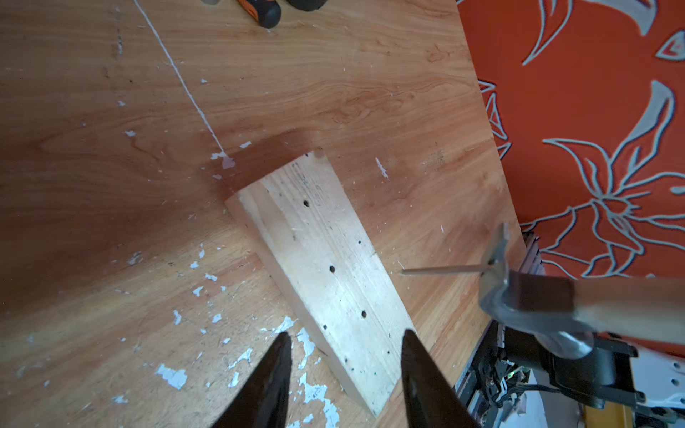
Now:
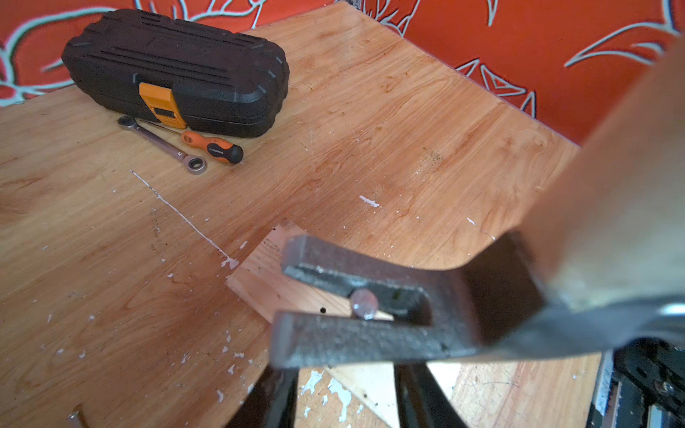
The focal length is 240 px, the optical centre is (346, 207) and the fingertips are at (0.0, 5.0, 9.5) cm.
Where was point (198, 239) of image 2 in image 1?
[184, 102]
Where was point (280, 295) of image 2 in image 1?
[295, 236]
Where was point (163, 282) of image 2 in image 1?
[116, 138]
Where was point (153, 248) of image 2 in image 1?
[106, 75]
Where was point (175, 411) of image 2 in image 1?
[109, 321]
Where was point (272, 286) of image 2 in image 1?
[289, 222]
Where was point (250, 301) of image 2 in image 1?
[263, 230]
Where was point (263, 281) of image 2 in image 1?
[280, 212]
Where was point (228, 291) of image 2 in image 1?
[225, 200]
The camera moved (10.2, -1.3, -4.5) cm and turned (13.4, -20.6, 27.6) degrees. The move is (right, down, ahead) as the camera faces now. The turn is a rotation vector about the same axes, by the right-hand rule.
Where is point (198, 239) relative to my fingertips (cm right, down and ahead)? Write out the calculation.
In image 1: (184, 102)
Lens distortion: small
Corrected for the turn = (184, 102) rotated by (-13.4, 20.6, -27.6) degrees = (279, 224)
Shift in x = 279 - 198 = 81 px
Pixels from centre = 279 - 346 = -67 px
Depth = (focal length * move right - pixels from centre * move ahead) / shift = (240 * 10.2 - (-67) * (-4.5)) / 81 = (2448 - 301.5) / 81 = 2146.5 / 81 = 26.5 cm
Right of the camera ≈ -16.4 cm
Down from the camera ≈ 3.3 cm
From the fingertips = (right, down, depth) - fingertips = (-16.4, 3.3, 26.5) - (0.0, 5.0, 9.5) = (-16.4, -1.7, 17.0) cm
Between the fingers? no
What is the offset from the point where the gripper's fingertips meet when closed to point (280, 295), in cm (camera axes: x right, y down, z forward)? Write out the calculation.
In image 1: (295, 236)
Lens distortion: small
Corrected for the turn = (295, 236) rotated by (-13.4, 20.6, -27.6) degrees = (414, 295)
Shift in x = 414 - 280 = 134 px
Pixels from centre = 414 - 346 = 68 px
Depth = (focal length * move right - pixels from centre * move ahead) / shift = (240 * 10.2 - 68 * (-4.5)) / 134 = (2448 - (-306)) / 134 = 2754 / 134 = 20.6 cm
Right of the camera ≈ -5.7 cm
Down from the camera ≈ 7.1 cm
From the fingertips = (right, down, depth) - fingertips = (-5.7, 7.1, 20.6) - (0.0, 5.0, 9.5) = (-5.7, 2.1, 11.1) cm
Between the fingers? no
